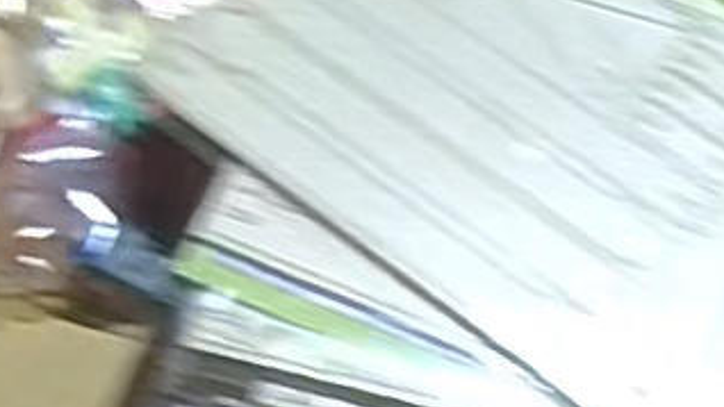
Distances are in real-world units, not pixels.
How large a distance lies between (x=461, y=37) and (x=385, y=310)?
0.281 feet

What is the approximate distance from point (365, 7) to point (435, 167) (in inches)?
2.10

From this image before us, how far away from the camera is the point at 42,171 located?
372mm

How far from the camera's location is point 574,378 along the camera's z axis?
1.055 feet

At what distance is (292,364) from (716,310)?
4.18 inches

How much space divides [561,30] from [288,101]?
0.08 metres

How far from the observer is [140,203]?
14.74 inches

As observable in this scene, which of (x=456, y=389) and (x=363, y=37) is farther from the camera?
(x=363, y=37)

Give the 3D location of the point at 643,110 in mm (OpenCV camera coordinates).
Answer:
(75, -25, 363)

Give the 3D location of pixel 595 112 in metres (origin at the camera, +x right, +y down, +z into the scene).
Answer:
(0.062, -0.024, 0.362)

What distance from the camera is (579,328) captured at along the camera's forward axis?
327 mm

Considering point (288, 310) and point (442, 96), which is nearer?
point (288, 310)

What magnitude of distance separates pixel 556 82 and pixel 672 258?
0.06 m

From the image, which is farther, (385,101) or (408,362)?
(385,101)

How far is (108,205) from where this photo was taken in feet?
1.22

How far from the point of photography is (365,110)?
35.5cm

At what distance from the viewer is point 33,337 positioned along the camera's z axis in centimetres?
37.1

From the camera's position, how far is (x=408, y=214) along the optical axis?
0.34 metres

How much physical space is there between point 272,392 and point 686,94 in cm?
14.0

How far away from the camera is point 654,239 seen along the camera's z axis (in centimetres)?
34.3

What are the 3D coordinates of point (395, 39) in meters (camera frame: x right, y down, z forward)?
(0.009, -0.045, 0.367)
